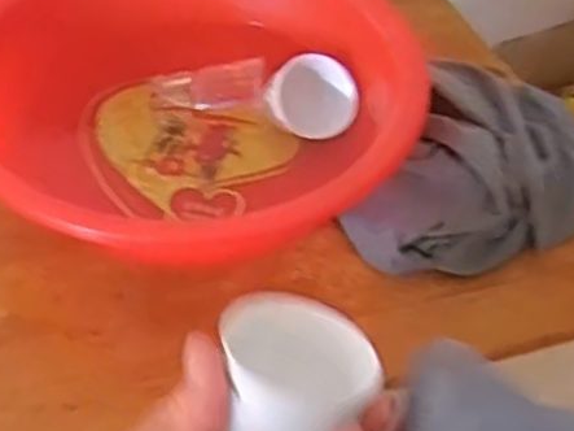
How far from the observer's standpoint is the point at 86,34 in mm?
541

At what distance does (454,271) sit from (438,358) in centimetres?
20.9

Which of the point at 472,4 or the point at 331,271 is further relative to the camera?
the point at 472,4

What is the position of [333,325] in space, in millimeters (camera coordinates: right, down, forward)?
(16, 38, 298)

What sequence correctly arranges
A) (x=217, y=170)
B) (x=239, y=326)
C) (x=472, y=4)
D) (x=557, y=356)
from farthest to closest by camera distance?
(x=557, y=356) → (x=472, y=4) → (x=217, y=170) → (x=239, y=326)

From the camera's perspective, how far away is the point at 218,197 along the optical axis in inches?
20.06

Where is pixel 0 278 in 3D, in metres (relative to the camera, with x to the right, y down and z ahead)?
(-0.161, 0.035, 0.475)

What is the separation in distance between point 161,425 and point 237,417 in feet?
0.081

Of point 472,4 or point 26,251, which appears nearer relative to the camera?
point 26,251

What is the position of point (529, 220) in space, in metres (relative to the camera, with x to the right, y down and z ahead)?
(0.140, 0.003, 0.500)

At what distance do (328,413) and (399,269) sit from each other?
8.26 inches

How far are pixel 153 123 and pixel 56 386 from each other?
180mm

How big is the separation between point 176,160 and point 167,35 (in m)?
0.095

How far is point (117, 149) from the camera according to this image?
1.718 feet

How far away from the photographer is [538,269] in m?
0.498

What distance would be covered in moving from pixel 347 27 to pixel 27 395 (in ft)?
0.968

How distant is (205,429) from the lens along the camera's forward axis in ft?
0.906

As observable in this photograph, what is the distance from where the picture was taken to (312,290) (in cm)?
47.8

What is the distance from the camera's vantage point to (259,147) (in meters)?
0.534

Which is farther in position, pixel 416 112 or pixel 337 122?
pixel 337 122

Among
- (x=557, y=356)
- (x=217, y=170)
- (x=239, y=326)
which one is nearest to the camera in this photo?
(x=239, y=326)

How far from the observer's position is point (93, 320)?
461 mm

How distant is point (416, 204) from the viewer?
48.5cm
